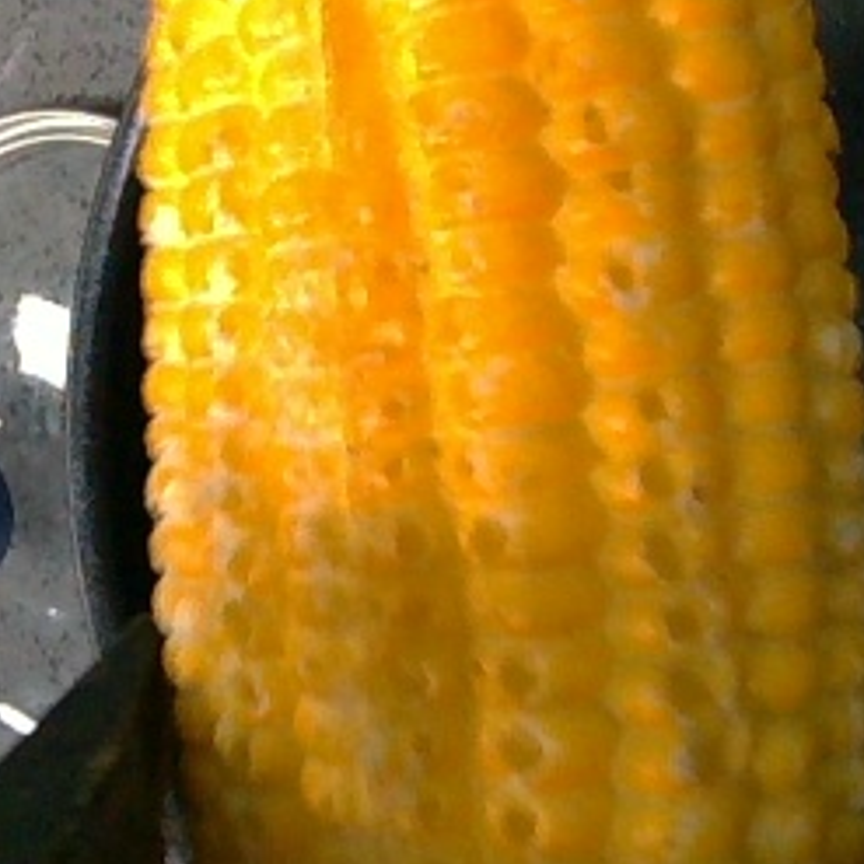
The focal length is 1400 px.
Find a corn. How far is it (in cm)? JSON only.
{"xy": [498, 358], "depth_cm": 7.8}
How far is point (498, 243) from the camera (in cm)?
7.9
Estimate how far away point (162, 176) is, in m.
0.09
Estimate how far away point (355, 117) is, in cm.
8.3
